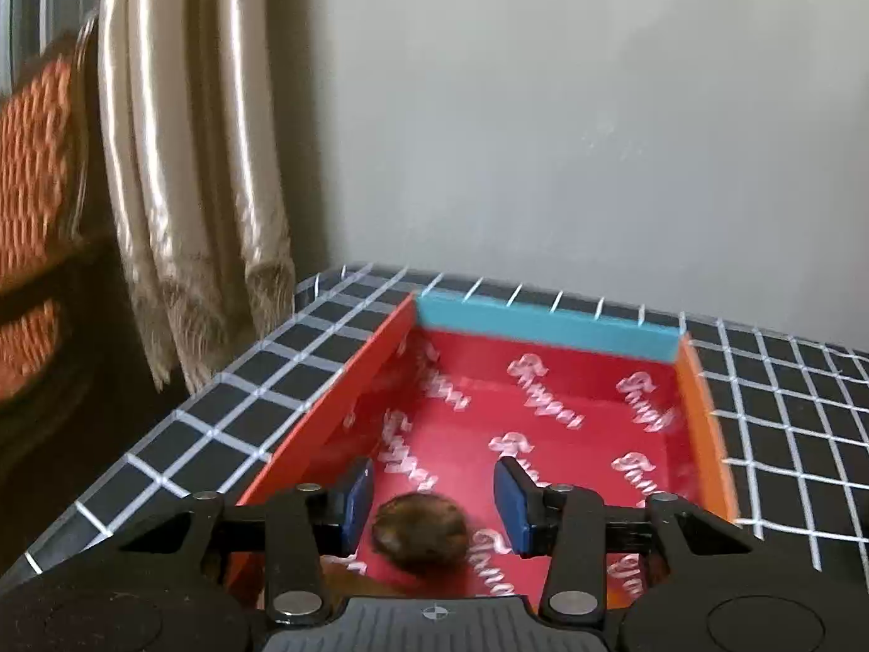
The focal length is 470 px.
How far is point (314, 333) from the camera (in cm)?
36.5
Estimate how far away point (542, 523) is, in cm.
9.7
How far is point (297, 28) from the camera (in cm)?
42.6
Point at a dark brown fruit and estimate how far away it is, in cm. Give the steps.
Position in the image: (420, 531)
Opposite edges: (372, 541), (467, 525)
Size in the image = √((467 − 372)² + (541 − 525)²) = 96 px
Physical size ≈ 3.7 cm
Distance from the camera = focal length × physical size ÷ size in the image = 470 × 3.7 ÷ 96 = 18.1 cm
